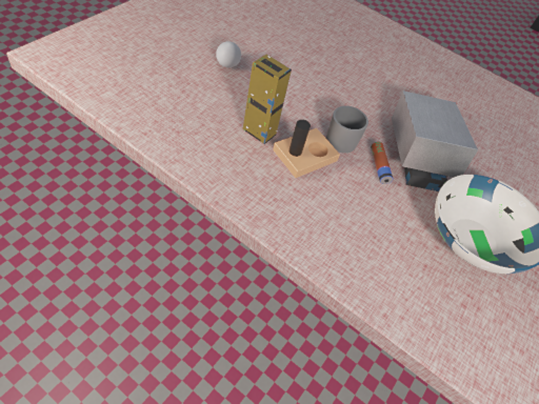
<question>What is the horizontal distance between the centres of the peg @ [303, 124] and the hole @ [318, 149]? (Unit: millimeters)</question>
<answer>34 mm</answer>
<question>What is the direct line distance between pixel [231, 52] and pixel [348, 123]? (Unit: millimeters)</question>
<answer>214 mm</answer>
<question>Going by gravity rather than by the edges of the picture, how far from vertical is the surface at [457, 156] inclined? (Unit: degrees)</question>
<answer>12 degrees</answer>
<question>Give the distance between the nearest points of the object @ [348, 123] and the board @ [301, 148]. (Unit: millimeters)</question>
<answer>6 mm</answer>
